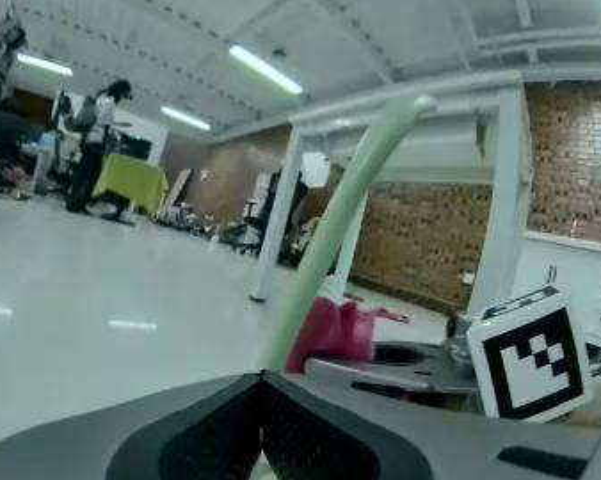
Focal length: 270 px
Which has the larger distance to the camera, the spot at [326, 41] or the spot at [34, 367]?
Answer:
The spot at [326, 41].
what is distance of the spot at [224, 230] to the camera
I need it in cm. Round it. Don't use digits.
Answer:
Four hundred fifteen centimetres.
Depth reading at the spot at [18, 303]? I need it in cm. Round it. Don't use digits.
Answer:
Thirty-five centimetres.
